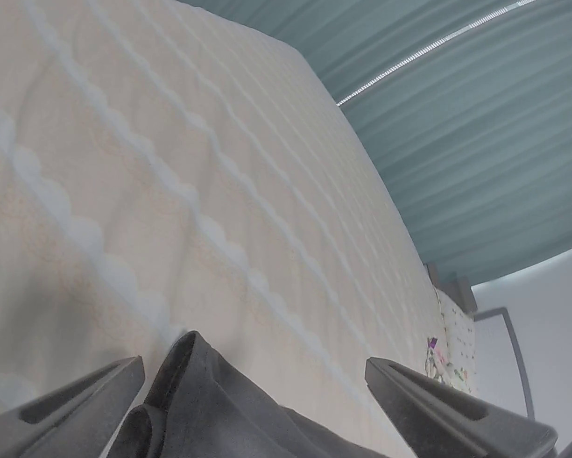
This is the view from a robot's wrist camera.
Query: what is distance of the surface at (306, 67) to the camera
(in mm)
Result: 909 millimetres.
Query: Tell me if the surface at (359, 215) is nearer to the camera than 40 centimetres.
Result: Nope.
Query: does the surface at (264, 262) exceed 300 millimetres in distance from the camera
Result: Nope.
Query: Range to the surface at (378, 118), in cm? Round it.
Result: 135 centimetres.
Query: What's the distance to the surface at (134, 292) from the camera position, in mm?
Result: 113 millimetres.
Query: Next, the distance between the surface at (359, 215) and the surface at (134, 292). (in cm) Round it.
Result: 48 centimetres.
